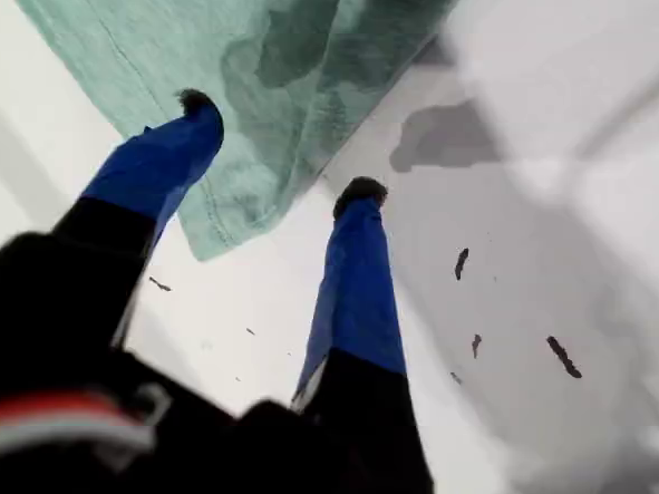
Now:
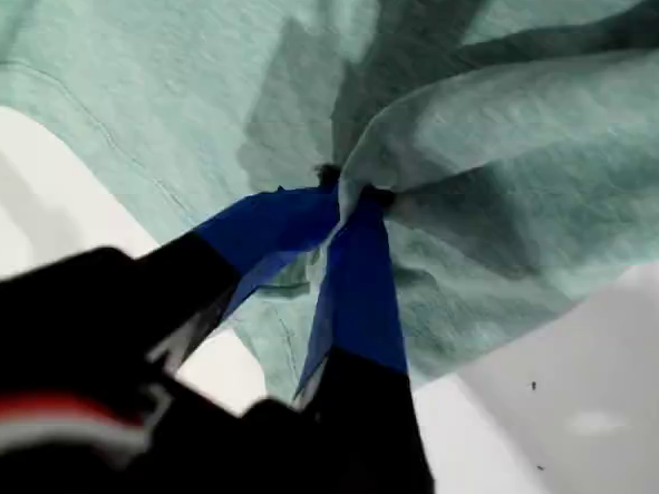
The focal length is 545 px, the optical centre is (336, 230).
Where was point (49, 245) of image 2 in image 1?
out of view
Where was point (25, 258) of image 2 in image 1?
out of view
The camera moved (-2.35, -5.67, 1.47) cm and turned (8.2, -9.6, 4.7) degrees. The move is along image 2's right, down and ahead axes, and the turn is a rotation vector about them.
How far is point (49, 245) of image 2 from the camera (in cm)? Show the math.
In image 1: out of view, so can't triangulate
Depth ≈ 23.8 cm
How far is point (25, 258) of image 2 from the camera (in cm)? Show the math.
In image 1: out of view, so can't triangulate
Depth ≈ 25.5 cm
